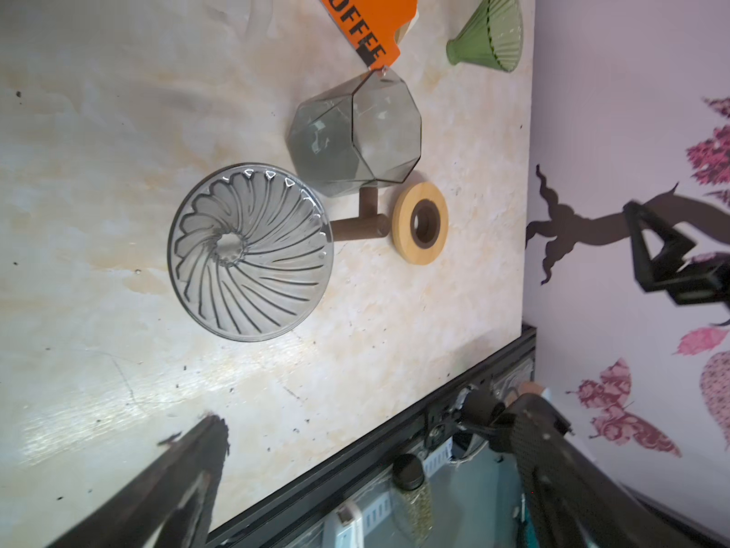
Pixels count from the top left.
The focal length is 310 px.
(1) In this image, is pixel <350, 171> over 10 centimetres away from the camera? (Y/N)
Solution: Y
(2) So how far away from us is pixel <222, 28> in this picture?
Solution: It's roughly 24.3 centimetres from the lens.
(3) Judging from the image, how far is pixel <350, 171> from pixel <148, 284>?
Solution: It comes to 17.7 centimetres.
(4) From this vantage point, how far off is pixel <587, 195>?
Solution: Roughly 61.5 centimetres.
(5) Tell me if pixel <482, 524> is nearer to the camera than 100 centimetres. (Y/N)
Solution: Y
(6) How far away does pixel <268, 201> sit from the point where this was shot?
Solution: Depth: 22.0 centimetres.
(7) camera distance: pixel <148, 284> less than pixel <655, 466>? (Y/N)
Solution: Y
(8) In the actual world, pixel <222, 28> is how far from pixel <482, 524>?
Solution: I get 85.5 centimetres.
